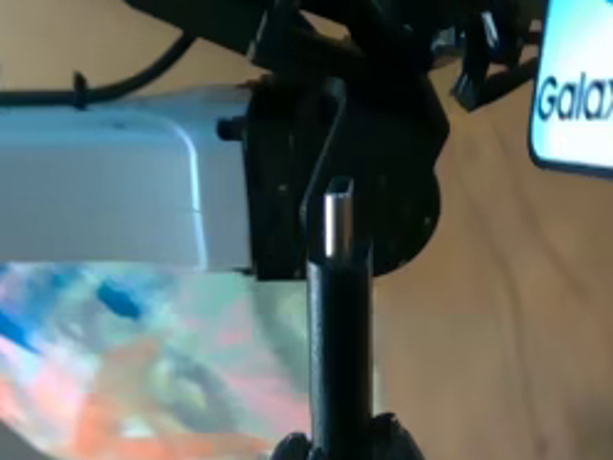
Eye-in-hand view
Point (161, 372) or point (606, 199), which one's closer?
(A) point (606, 199)
(B) point (161, 372)
Answer: A
Distance between point (161, 372) and point (154, 226) please
(A) 17 inches
(B) 9 inches
(C) 32 inches
(D) 5 inches
Answer: C
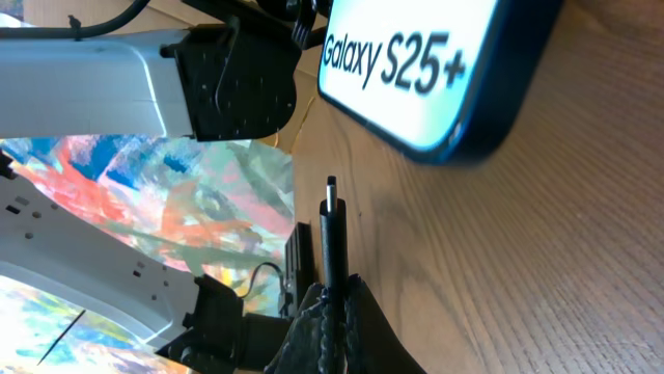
Point (536, 324) or point (208, 305), which one's closer?
(A) point (208, 305)
(B) point (536, 324)
Answer: B
Distance between point (483, 260) and point (536, 324) please
(A) 3 inches
(B) 2 inches
Answer: B
